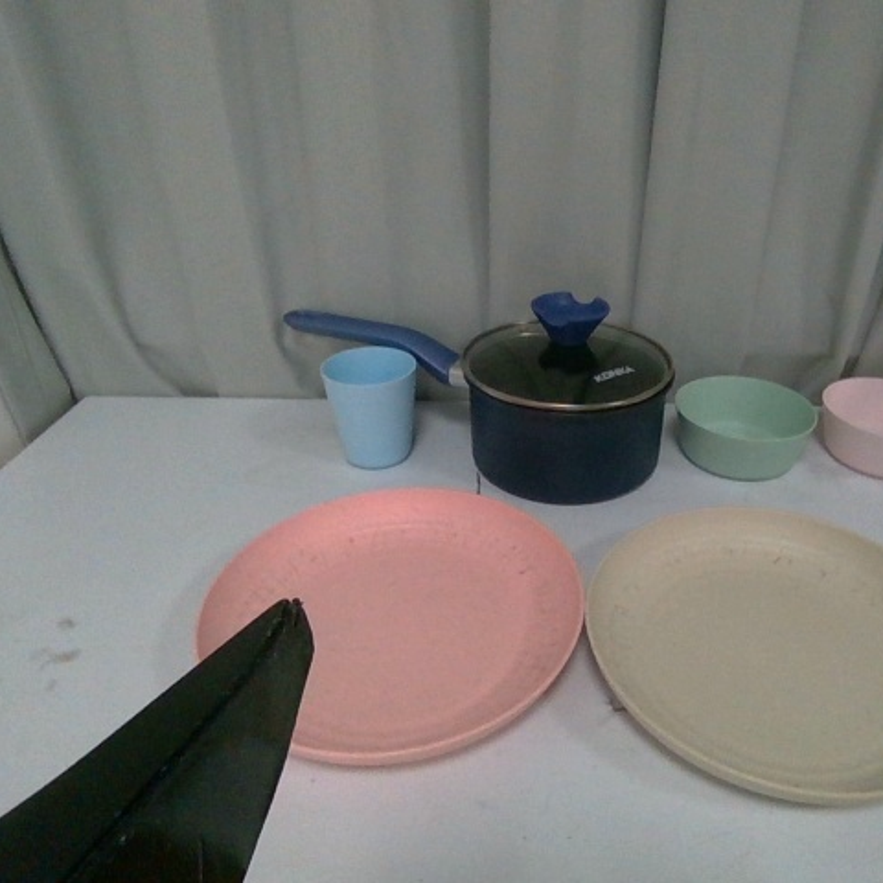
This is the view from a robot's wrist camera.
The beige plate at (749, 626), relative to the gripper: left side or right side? right
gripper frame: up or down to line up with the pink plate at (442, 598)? down
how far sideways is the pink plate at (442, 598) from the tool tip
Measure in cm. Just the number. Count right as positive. -6.3
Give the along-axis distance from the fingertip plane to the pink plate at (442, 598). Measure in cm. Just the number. 29.5
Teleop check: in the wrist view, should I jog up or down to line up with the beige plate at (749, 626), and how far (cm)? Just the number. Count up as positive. -25.2
